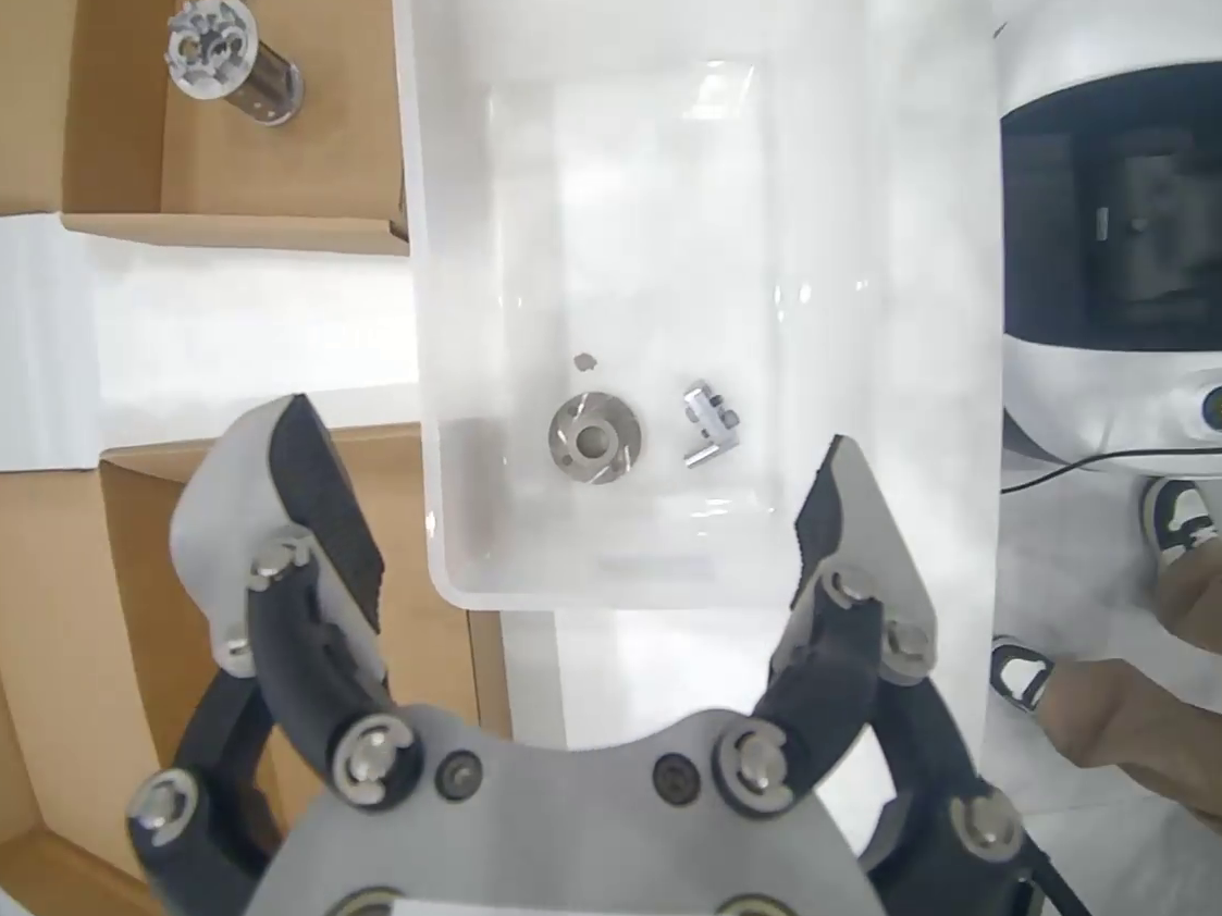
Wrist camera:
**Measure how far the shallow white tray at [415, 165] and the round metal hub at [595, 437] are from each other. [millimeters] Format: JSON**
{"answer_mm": 171}

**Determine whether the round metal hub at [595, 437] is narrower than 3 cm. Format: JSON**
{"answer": false}

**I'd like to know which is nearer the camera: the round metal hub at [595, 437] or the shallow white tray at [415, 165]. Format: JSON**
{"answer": "shallow white tray"}

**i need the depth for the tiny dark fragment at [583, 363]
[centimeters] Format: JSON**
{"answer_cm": 31.4}

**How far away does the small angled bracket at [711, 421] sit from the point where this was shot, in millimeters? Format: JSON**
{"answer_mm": 304}

